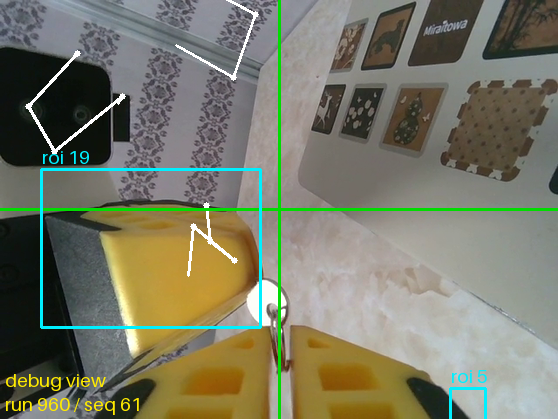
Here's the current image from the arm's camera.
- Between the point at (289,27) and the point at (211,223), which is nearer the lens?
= point at (211,223)
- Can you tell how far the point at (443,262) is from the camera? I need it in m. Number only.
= 0.152
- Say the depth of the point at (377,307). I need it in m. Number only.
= 0.301
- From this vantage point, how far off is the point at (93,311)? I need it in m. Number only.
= 0.099
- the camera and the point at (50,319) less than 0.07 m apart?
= no
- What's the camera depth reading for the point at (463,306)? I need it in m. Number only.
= 0.229
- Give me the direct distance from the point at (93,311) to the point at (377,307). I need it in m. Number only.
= 0.252
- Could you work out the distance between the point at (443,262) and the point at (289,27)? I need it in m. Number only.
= 0.650
